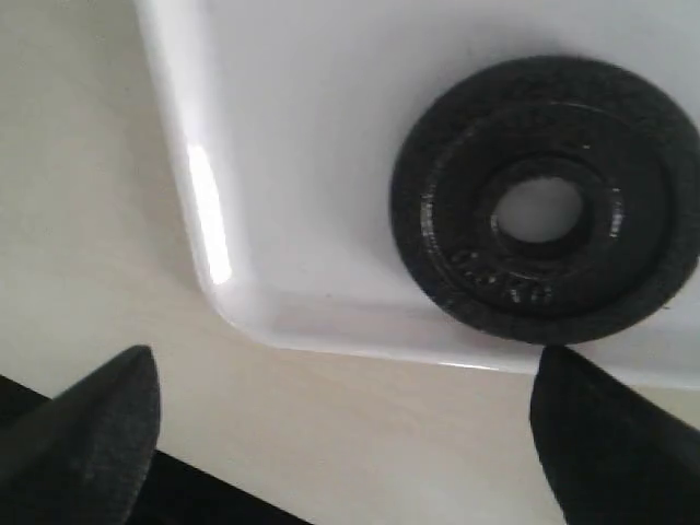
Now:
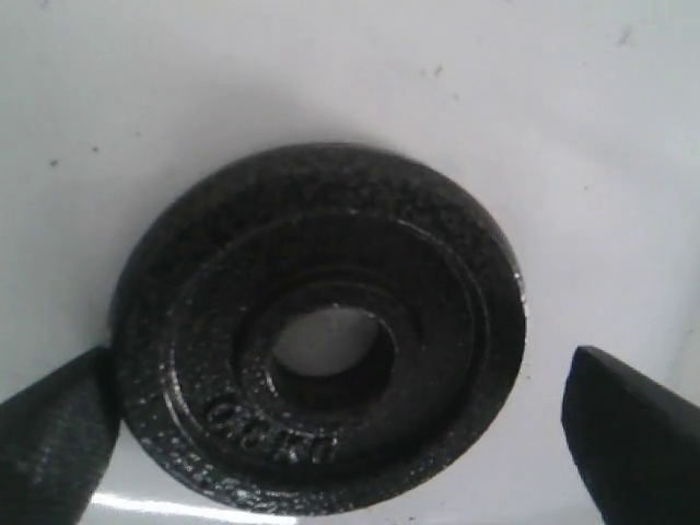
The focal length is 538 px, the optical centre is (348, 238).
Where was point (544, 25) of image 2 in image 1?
out of view
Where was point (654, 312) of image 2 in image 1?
out of view
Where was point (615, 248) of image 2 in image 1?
out of view
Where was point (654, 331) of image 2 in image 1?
out of view
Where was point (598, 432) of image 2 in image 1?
on the gripper
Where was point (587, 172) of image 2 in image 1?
out of view
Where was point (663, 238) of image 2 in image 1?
out of view
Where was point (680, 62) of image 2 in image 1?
out of view
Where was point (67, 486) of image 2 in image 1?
on the gripper
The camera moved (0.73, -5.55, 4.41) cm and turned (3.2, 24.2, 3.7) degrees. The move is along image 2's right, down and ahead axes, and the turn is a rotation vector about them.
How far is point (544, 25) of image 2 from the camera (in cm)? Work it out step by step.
Same point in image 1: out of view, so can't triangulate
Depth by eye ≈ 11.6 cm
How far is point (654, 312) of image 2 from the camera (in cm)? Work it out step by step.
Same point in image 1: out of view, so can't triangulate
Depth by eye ≈ 15.1 cm
